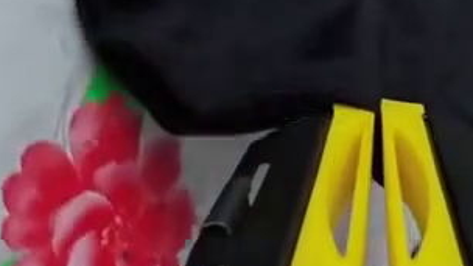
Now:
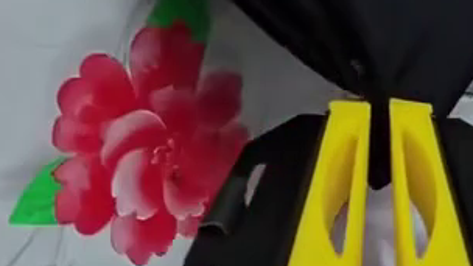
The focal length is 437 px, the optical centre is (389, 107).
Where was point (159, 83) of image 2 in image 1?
[101, 161]
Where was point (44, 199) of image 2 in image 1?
out of view
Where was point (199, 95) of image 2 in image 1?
[141, 166]
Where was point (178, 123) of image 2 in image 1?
[123, 200]
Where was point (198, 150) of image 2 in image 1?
[144, 224]
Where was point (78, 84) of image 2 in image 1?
[21, 178]
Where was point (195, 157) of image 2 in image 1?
[142, 232]
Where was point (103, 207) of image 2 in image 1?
out of view
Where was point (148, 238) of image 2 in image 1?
out of view
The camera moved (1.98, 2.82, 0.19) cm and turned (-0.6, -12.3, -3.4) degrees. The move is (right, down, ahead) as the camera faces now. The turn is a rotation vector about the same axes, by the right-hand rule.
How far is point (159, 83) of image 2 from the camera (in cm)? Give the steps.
Match in image 1: (101, 161)
Lens distortion: too large to triangulate
Depth by eye ~ 19.9 cm
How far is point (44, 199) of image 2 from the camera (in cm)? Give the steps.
Match in image 1: out of view, so can't triangulate
Depth by eye ~ 14.9 cm
